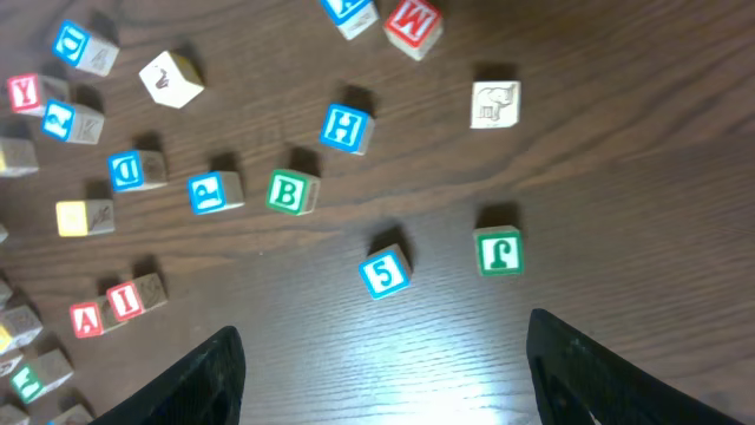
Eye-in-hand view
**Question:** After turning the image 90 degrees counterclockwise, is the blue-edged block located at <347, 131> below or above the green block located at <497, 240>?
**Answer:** Below

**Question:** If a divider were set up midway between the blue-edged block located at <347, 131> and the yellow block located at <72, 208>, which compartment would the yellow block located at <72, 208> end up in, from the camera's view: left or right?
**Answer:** Left

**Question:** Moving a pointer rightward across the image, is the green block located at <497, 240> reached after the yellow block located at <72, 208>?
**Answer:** Yes

